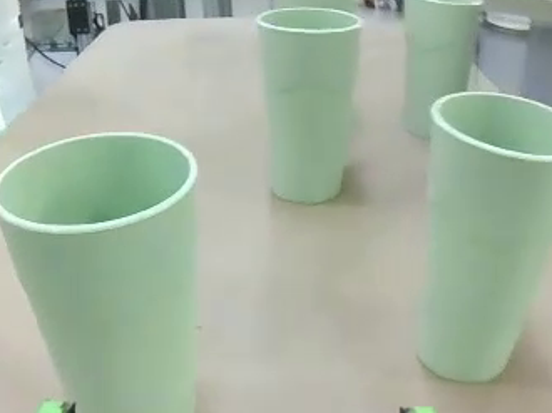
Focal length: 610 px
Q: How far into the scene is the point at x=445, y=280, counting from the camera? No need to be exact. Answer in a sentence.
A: Along the camera's viewing axis, the point at x=445, y=280 is 13 in out.
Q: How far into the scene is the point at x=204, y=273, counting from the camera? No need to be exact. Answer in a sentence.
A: Along the camera's viewing axis, the point at x=204, y=273 is 18 in out.
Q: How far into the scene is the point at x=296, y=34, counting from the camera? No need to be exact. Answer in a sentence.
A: Along the camera's viewing axis, the point at x=296, y=34 is 18 in out.
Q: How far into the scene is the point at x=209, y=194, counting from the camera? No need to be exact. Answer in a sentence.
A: Along the camera's viewing axis, the point at x=209, y=194 is 22 in out.
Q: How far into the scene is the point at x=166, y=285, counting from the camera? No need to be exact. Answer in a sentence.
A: Along the camera's viewing axis, the point at x=166, y=285 is 10 in out.
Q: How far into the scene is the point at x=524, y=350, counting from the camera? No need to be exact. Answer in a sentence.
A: Along the camera's viewing axis, the point at x=524, y=350 is 15 in out.
